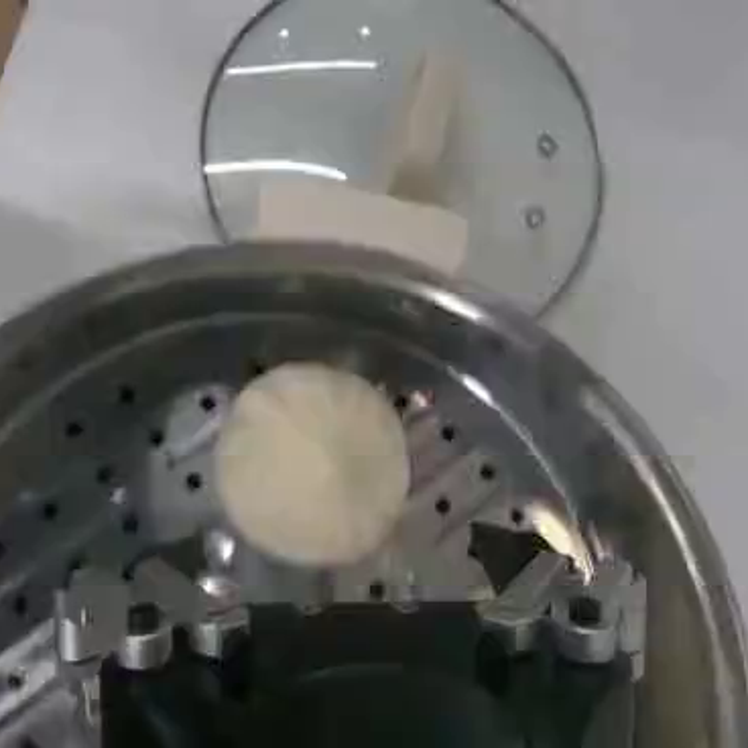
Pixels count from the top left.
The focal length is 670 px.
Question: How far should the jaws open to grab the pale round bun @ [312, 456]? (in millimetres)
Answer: 67 mm

